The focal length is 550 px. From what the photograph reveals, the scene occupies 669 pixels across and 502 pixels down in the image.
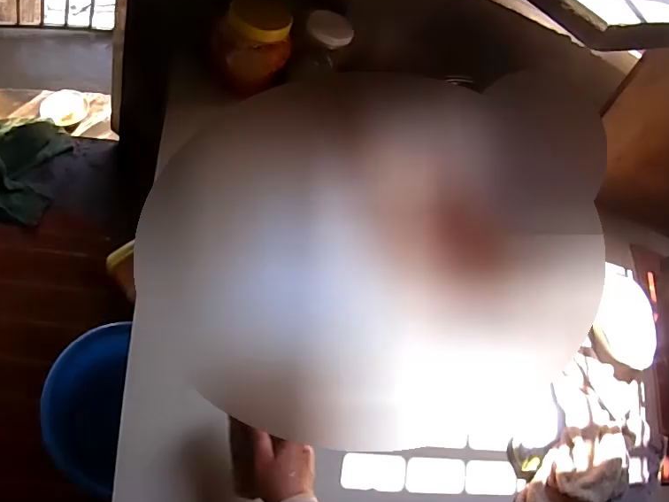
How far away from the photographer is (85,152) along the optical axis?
1476 mm

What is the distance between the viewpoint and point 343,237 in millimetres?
731

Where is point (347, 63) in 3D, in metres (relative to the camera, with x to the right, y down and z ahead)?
(0.031, -0.295, 0.824)

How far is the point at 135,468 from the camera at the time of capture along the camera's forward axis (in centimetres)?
53.9

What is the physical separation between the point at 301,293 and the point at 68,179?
40.23 inches

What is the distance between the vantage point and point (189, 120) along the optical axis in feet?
2.59

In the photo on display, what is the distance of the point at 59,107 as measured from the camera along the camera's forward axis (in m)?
1.60

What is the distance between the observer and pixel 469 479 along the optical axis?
729 millimetres

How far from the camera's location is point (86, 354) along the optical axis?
83.4cm

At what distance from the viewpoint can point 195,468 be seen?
1.768 ft

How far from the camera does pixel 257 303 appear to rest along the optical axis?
26.25 inches

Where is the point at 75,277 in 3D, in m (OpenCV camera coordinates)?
(-0.625, 0.050, 1.218)

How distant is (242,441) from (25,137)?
128.2 centimetres

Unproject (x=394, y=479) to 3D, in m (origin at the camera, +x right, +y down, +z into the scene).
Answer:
(0.089, 0.301, 0.685)
